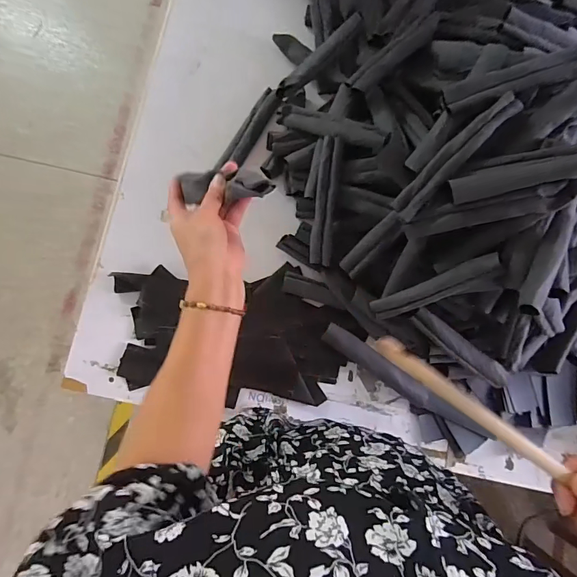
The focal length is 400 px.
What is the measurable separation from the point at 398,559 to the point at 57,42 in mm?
1822

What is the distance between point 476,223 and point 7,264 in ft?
4.862

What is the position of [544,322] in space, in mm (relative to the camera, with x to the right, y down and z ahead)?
(374, 49, 582)

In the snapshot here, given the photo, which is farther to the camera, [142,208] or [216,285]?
[142,208]

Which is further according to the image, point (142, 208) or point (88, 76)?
point (88, 76)

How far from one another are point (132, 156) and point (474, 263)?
0.546 meters

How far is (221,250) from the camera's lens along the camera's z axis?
1.360 feet

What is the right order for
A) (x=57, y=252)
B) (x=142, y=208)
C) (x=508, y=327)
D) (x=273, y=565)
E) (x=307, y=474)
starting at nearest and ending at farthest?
1. (x=273, y=565)
2. (x=307, y=474)
3. (x=508, y=327)
4. (x=142, y=208)
5. (x=57, y=252)

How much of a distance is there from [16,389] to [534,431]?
152.9 cm

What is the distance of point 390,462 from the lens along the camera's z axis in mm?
393

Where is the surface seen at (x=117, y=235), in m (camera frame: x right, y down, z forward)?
(-0.277, -0.086, 0.648)

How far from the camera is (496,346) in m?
0.615

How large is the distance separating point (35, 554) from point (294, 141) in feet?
1.834

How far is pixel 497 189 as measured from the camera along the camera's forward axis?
470mm

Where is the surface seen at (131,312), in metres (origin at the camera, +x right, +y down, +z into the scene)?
(-0.249, 0.039, 0.634)

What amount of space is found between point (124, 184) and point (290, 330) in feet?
1.195

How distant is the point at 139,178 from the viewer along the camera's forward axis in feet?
2.169

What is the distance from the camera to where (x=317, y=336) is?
2.130ft

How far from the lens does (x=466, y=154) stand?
1.614 feet

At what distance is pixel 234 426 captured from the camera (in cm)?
50.6

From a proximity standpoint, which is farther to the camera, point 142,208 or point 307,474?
point 142,208

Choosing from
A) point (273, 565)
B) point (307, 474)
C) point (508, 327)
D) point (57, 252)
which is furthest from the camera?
point (57, 252)

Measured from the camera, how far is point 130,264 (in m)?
0.648
